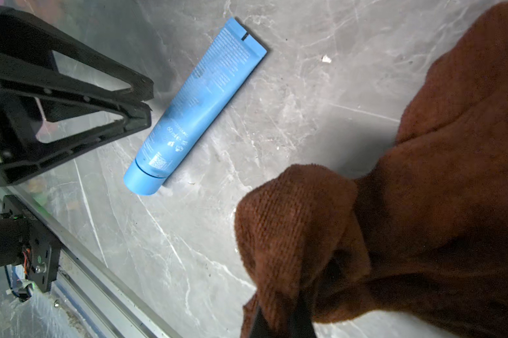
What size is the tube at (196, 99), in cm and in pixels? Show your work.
True size ≈ 15.1 cm
Edge pixels: (128, 188), (248, 34)
Size in the image = √((248 − 128)² + (188 − 34)²) = 195 px
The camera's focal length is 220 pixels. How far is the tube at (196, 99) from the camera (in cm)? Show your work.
Depth = focal length × true size / size in the image = 220 × 15.1 / 195 = 17.0 cm
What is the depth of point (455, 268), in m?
0.090
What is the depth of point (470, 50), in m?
0.093
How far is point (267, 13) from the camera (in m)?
0.154
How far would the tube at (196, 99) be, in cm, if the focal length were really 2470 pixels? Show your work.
Depth = focal length × true size / size in the image = 2470 × 15.1 / 195 = 191.3 cm
